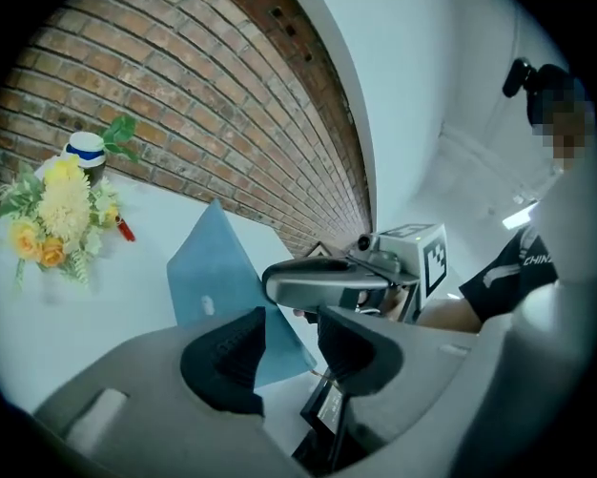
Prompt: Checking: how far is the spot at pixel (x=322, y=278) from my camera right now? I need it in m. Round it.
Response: It's about 0.11m away.

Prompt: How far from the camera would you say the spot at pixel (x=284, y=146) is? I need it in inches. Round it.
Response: 21in.

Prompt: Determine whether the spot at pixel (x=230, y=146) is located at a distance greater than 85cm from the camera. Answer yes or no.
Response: no

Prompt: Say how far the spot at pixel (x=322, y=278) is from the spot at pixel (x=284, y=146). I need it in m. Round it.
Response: Best guess: 0.61m.

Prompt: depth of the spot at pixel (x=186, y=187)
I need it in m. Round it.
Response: Somewhere near 0.42m.

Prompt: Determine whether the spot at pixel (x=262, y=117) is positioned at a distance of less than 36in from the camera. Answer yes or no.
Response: yes

